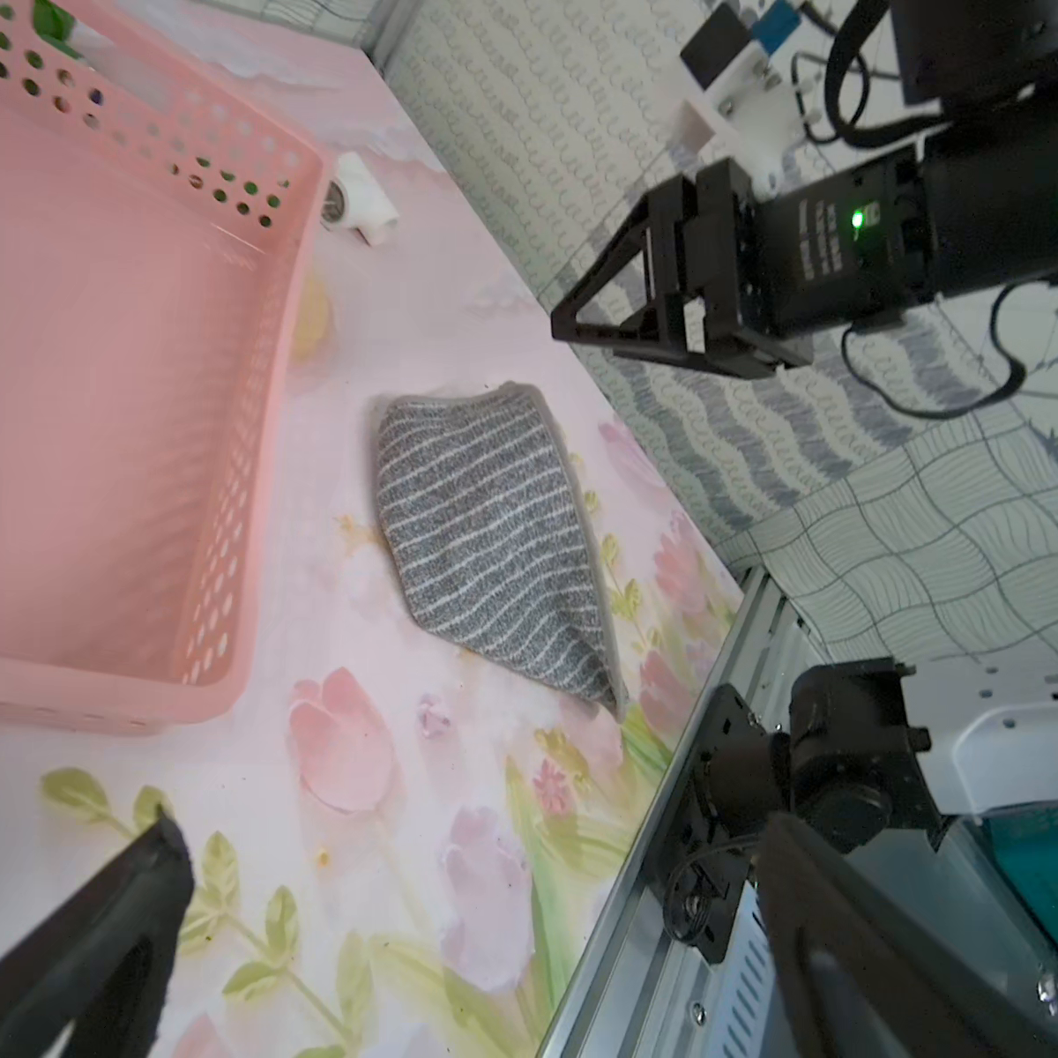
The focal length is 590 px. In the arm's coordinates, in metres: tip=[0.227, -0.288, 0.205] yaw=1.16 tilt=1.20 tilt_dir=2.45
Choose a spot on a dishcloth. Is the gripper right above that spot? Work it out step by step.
Dishcloth: pixel (482, 533)
Where the gripper would land: (181, 931)
Error right in the image: about 0.128 m
Error up in the image: about 0.211 m
Image right, in the arm's axes = (cos(yaw), sin(yaw)) = (cos(1.16), sin(1.16)) = (0.399, 0.917)
Image up, in the arm's axes = (-sin(yaw), cos(yaw)) = (-0.917, 0.399)
Move = error right * image right + error up * image up = 0.128 * (0.399, 0.917) + 0.211 * (-0.917, 0.399) = (-0.142, 0.202) m
New position = tip + move = (0.227, -0.288) + (-0.142, 0.202) = (0.085, -0.086) m
Length of the move = sqrt((-0.142)^2 + 0.202^2) = 0.247 m
Lined up (within 0.02 m)? 0.247 >= 0.02, so no
